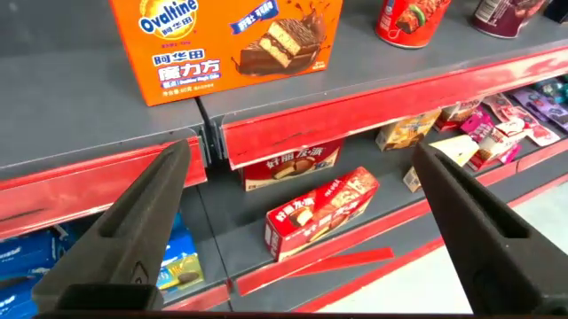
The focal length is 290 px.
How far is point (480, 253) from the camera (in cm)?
8.2
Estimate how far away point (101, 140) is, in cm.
21.6
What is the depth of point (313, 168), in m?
0.737
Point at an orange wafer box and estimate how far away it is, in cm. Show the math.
Location: (225, 44)
Opposite edges: (127, 53), (330, 53)
Apparent size = 330 − 127 = 203 px
Real size ≈ 17.5 cm
Distance from the camera = focal length × real size ÷ apparent size = 290 × 17.5 ÷ 203 = 25.0 cm
